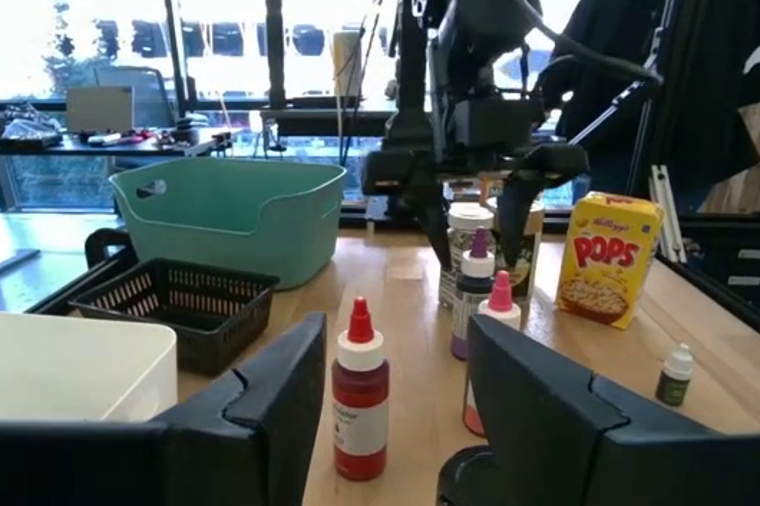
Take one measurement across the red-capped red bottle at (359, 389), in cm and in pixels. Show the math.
Real span ≈ 3.3 cm
Edge pixels: (333, 389), (389, 389)
Span in pixels = 389 - 333 = 56 px
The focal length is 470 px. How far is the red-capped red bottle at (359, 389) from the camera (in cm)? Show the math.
Distance from the camera = focal length × real span / span in pixels = 470 × 3.3 / 56 = 27.7 cm
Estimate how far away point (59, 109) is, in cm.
354.9
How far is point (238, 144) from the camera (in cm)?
241.5
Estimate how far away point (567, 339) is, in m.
0.45
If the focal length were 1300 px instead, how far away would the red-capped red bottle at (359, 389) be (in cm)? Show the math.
Distance from the camera = focal length × real span / span in pixels = 1300 × 3.3 / 56 = 76.6 cm
